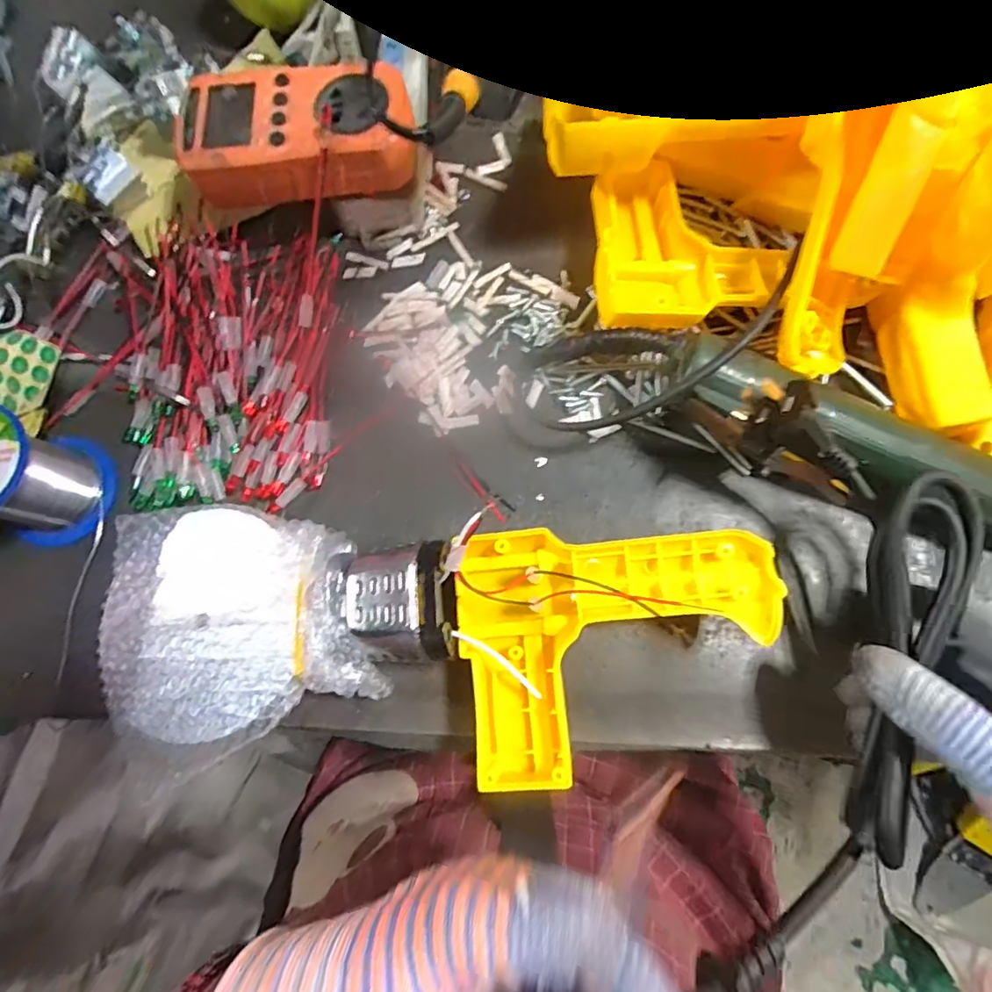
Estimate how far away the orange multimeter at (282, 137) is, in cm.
30.5
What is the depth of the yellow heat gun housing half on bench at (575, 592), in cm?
26.0
